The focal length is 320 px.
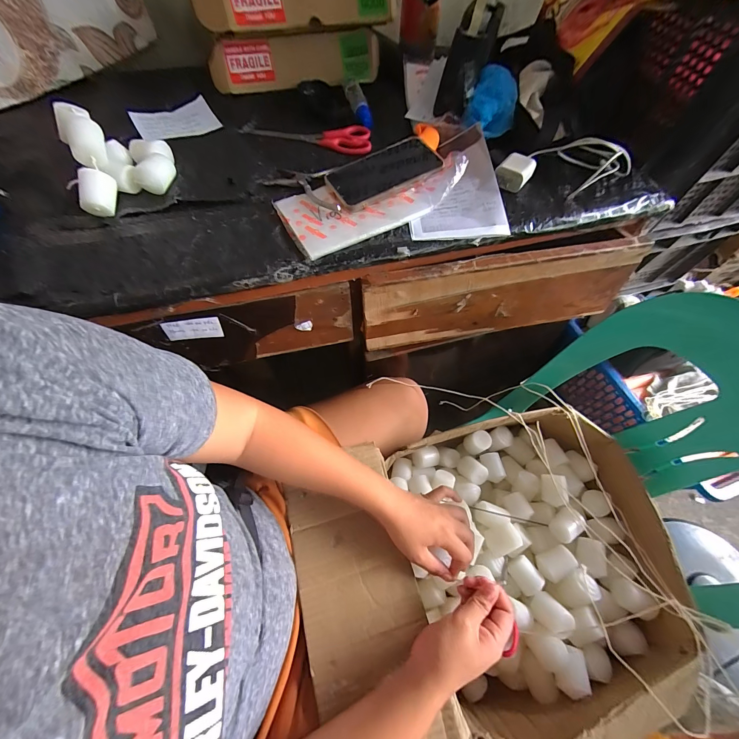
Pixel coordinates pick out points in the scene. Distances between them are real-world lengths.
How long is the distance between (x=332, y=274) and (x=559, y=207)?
33.3 centimetres

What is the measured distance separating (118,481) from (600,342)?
582 mm

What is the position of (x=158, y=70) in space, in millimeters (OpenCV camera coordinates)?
(-390, -553, 589)

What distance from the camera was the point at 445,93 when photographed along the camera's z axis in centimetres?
50.2

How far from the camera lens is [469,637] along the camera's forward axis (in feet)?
1.04

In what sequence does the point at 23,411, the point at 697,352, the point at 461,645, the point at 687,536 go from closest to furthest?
the point at 23,411
the point at 461,645
the point at 697,352
the point at 687,536

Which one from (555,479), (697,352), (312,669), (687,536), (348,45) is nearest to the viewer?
(312,669)

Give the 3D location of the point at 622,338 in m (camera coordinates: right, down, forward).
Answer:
(0.361, -0.045, 0.456)

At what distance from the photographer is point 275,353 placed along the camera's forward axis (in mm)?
487

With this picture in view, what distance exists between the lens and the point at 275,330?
453mm

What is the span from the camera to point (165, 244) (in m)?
0.40

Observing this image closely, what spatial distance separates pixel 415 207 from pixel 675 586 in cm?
60.3

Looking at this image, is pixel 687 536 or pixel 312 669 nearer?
pixel 312 669

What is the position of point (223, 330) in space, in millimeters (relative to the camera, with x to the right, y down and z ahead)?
(-199, -53, 435)

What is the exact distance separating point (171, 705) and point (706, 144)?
865mm

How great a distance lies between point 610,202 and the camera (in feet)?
1.49

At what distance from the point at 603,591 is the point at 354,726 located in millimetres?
378

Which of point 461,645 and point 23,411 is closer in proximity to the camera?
point 23,411

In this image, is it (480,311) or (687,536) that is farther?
(687,536)

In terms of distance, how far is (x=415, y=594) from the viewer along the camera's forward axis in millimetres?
386

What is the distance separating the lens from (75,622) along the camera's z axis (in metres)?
0.16

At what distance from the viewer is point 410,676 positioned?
0.32m

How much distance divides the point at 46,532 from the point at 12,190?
545 millimetres
